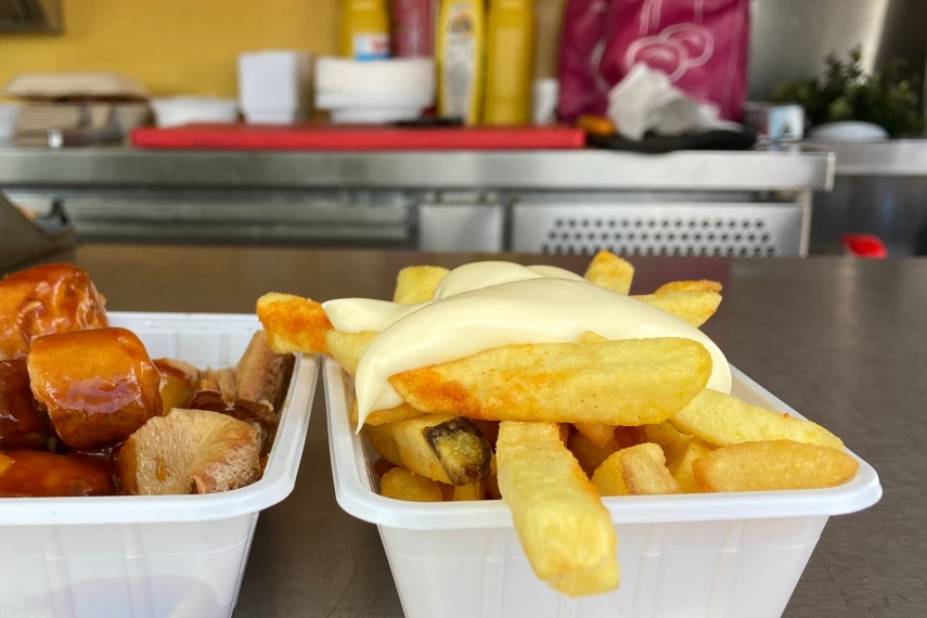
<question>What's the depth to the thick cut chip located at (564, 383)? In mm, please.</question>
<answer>273 millimeters</answer>
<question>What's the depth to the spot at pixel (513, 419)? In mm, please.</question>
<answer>279 millimeters</answer>
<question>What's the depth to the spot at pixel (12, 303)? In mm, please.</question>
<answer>393 millimeters</answer>
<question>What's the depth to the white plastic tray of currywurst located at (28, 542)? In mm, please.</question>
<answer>280 millimeters</answer>
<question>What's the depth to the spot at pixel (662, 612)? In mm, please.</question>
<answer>290 millimeters</answer>
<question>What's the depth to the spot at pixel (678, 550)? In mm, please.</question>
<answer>280 millimeters</answer>
